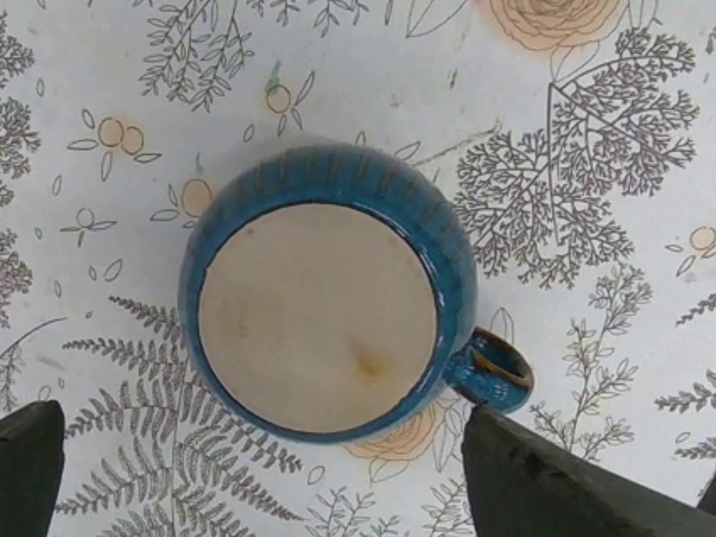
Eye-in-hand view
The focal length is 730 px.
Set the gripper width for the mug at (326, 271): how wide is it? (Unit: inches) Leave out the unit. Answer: 3.1
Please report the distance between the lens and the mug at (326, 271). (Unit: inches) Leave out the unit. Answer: 7.2
